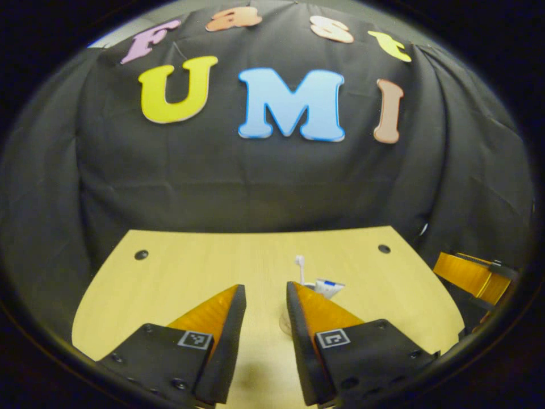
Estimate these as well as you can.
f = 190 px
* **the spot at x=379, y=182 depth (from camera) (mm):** 666
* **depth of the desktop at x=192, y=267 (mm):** 438
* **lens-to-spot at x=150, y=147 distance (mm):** 510
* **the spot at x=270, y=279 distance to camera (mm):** 424
